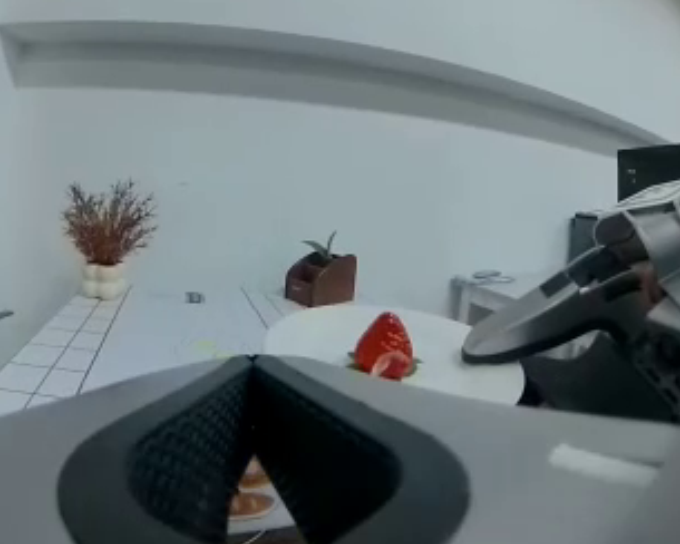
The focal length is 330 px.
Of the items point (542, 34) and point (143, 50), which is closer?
point (143, 50)

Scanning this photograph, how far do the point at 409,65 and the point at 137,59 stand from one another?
2.825ft

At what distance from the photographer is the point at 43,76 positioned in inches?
24.43

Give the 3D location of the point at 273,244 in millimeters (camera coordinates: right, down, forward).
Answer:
(-199, -81, 1000)

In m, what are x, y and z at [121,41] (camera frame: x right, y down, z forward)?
(-0.605, -0.650, 0.671)

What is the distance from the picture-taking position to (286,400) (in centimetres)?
9.4

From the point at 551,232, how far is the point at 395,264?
0.820m

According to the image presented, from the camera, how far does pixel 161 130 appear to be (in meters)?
0.800

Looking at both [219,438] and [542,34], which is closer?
[219,438]

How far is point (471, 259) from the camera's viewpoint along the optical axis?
1296 millimetres

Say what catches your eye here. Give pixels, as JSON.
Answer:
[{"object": "plate", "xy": [440, 362]}]

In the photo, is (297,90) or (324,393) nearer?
(324,393)

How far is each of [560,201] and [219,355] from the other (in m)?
1.572

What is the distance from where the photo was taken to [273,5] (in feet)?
2.291

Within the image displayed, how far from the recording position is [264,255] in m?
0.998

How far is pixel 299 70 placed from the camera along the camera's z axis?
90.3 centimetres

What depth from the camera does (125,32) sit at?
630mm

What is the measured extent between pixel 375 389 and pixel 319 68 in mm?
1062
